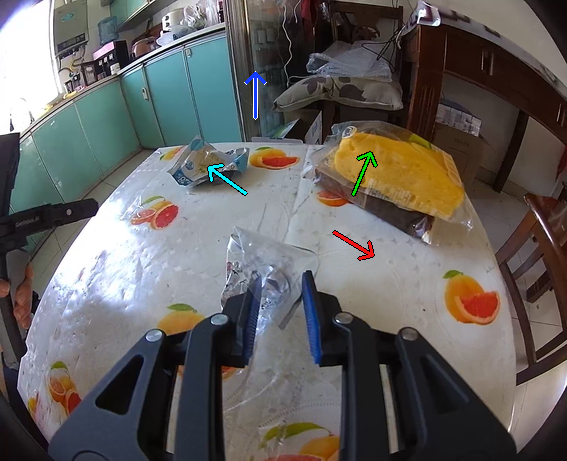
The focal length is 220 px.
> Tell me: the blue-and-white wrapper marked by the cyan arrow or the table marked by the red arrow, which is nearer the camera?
the table
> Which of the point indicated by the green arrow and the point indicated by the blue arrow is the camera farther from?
the point indicated by the blue arrow
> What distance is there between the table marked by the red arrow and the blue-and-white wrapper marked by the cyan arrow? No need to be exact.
9 inches
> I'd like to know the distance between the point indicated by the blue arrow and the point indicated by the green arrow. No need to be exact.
25 inches
